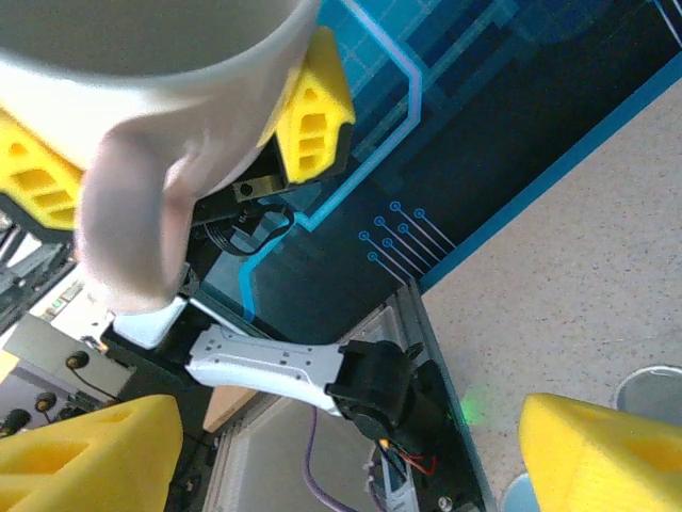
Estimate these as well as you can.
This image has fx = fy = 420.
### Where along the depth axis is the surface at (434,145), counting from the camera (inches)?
approx. 25.4 in

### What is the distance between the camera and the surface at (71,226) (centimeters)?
approx. 14.7 cm

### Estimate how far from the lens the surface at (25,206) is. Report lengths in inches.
approx. 5.2 in

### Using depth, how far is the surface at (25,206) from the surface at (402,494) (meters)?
approx. 0.476 m

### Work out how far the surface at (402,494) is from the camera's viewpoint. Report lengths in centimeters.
approx. 47.4 cm

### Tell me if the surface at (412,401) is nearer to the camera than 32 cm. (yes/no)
no

